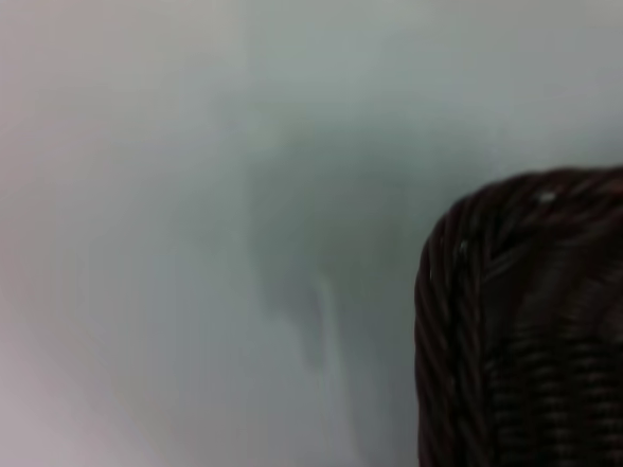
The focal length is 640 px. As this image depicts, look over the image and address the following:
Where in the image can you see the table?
[189, 196]

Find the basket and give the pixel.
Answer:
[537, 345]

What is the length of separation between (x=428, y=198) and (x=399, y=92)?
0.05 metres

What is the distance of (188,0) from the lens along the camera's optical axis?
30.1cm

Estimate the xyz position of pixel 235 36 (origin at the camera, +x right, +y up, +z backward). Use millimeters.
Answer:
(-35, 90, -297)

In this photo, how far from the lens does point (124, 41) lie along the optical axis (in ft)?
0.99

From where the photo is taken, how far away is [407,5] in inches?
11.74

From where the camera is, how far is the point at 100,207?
0.28m

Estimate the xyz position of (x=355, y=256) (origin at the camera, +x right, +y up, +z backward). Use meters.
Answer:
(0.019, -0.010, -0.274)

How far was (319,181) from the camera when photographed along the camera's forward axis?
0.28m

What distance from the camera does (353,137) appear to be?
11.32 inches

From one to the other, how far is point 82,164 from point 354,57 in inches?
5.16

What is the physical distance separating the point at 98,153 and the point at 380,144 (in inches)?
4.93

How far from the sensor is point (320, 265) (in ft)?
0.90

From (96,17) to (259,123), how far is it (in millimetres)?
94

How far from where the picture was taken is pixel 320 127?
0.29m
